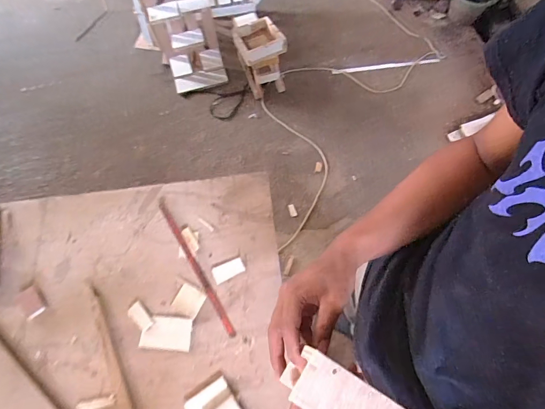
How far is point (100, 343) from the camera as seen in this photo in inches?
24.06

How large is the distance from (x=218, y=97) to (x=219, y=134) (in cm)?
24.2

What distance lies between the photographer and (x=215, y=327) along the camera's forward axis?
0.618 m

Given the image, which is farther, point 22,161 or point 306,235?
point 22,161

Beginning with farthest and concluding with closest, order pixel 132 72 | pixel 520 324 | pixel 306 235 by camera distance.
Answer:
pixel 132 72, pixel 306 235, pixel 520 324

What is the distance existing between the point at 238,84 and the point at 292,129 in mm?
389

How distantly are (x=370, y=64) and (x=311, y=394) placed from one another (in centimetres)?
180.6

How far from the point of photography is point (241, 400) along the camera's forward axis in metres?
0.564

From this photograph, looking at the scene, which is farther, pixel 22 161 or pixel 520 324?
pixel 22 161

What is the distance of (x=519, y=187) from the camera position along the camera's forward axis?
0.856ft

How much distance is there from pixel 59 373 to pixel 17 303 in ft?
0.525

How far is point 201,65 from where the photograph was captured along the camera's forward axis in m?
1.736

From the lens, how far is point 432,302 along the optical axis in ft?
1.209

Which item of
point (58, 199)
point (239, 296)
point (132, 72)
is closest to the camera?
point (239, 296)

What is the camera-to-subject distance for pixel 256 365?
0.588m

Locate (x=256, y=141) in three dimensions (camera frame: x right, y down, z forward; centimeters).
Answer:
(-7.7, -30.5, 164.8)

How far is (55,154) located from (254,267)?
148.5 cm

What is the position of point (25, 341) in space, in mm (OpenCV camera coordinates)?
(-443, 246, 613)

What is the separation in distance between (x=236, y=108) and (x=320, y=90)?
0.436 m

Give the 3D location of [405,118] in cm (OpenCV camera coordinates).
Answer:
(66.8, -42.9, 170.4)

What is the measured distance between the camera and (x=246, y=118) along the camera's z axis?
169.9 centimetres

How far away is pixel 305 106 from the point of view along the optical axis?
171.5 centimetres
